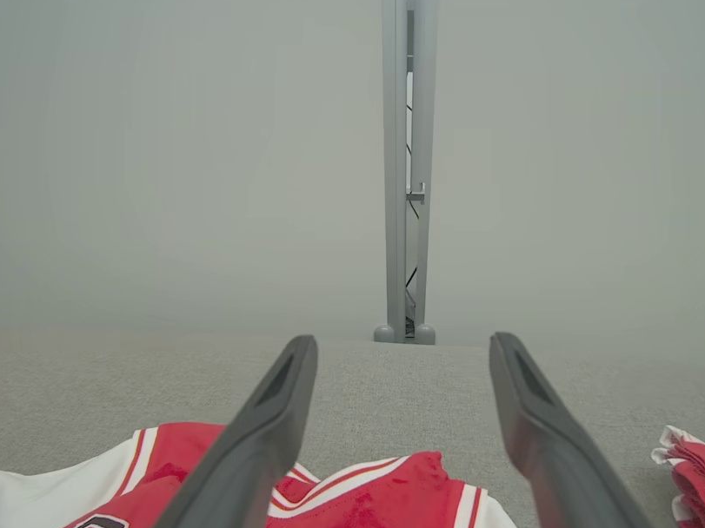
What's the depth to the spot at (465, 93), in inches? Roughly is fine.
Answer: 26 in.
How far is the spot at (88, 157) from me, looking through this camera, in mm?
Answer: 779 mm.
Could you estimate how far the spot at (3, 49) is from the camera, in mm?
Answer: 738 mm.
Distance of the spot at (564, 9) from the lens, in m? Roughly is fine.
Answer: 0.59 m.
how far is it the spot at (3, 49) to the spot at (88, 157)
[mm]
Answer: 192 mm.
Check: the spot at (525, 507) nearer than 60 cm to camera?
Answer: Yes.
